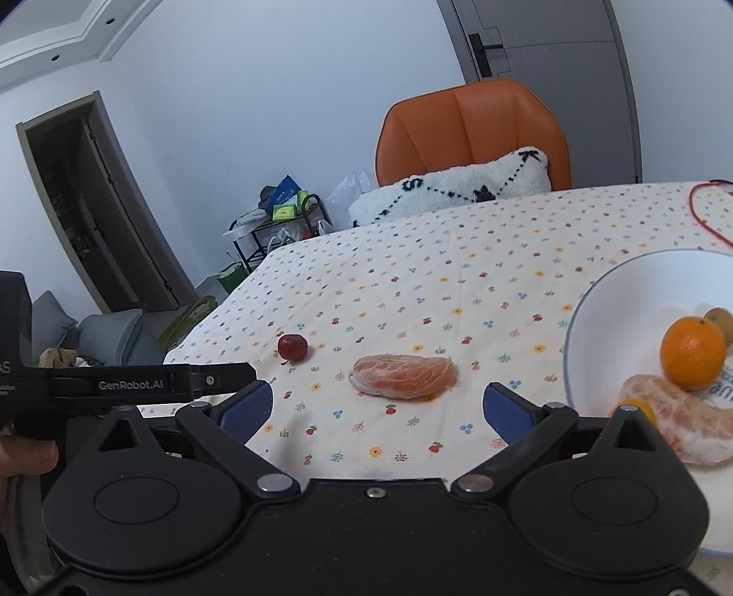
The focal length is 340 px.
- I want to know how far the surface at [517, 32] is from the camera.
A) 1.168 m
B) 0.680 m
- A)
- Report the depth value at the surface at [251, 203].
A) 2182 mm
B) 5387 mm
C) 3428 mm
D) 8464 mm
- A)
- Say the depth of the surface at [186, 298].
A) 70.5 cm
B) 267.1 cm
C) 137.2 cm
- B)
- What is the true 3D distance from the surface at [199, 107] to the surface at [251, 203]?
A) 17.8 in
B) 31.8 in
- B)
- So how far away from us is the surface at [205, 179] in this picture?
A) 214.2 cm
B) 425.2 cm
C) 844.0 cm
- A)
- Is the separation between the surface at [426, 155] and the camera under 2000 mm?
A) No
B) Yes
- B)
